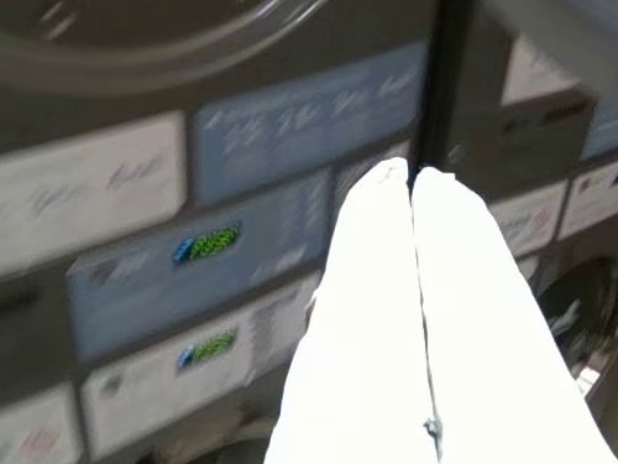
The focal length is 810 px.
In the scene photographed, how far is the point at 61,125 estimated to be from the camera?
0.613m

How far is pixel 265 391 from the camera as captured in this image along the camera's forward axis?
3.143ft

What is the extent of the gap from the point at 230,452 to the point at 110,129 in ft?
1.623

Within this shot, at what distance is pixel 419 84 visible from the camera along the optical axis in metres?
0.882

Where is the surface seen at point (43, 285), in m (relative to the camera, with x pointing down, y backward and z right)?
(0.043, -0.673, -0.217)

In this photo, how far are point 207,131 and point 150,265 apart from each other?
132 mm

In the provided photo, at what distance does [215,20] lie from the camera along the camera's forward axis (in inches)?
26.17

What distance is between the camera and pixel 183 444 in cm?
90.5

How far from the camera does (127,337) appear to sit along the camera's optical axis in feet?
2.503

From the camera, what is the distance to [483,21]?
34.59 inches

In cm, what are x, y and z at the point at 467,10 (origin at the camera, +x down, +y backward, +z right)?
(-23.9, -87.4, 17.2)

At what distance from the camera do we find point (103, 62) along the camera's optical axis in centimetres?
61.6

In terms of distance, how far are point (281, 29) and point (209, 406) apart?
42.2cm

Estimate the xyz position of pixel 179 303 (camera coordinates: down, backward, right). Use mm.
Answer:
(69, -784, -123)

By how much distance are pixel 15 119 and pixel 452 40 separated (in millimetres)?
505

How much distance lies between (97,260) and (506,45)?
50.3 cm

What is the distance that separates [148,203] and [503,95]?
46.2 centimetres

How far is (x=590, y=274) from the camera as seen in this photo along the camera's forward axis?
135.0 centimetres
